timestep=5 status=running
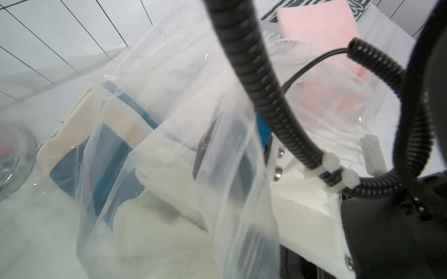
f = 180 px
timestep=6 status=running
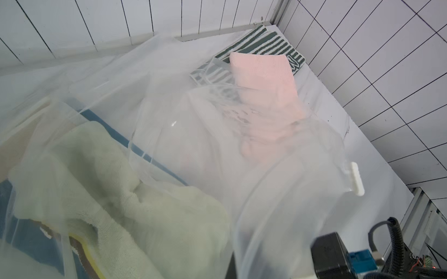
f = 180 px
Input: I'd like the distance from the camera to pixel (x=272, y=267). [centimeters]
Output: 26.5 cm
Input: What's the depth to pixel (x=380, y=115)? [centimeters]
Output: 50.1 cm
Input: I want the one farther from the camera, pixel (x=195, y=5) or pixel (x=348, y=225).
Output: pixel (x=195, y=5)
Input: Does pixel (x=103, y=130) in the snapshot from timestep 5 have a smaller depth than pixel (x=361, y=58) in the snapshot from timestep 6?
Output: yes
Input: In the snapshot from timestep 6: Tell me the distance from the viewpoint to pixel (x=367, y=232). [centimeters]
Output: 40.6 cm
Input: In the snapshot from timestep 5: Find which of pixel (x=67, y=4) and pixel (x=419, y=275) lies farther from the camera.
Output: pixel (x=67, y=4)
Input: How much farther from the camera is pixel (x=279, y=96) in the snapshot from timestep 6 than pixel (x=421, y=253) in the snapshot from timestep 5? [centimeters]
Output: 40.0 cm
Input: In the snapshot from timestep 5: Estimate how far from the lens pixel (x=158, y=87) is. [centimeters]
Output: 40.9 cm
